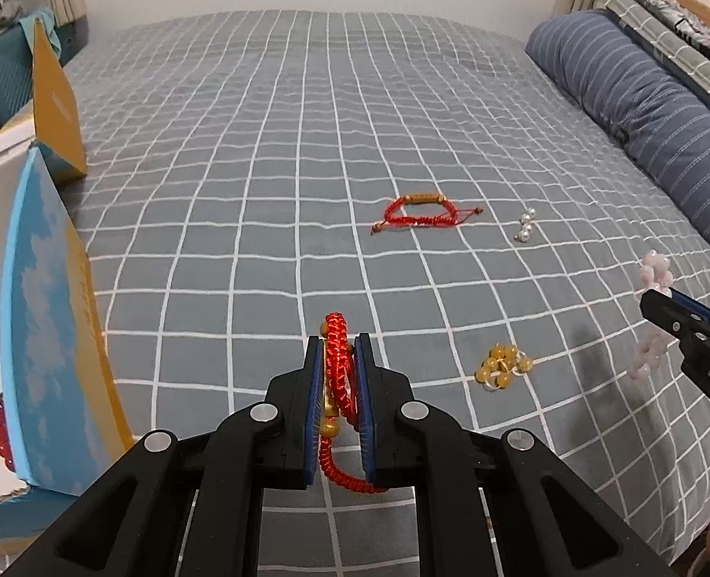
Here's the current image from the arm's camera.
**Question:** Which is at less depth: pixel (321, 45) or pixel (449, 440)?
**Answer:** Pixel (449, 440) is closer.

**Question:** Can you estimate how far pixel (555, 352) is from pixel (425, 425), in mm?
**Answer:** Just about 206 millimetres.

**Question:** Does the camera see pixel (596, 235) from a shorter distance than pixel (265, 496)? Write 1 for yes and 0 for no.
**Answer:** 0

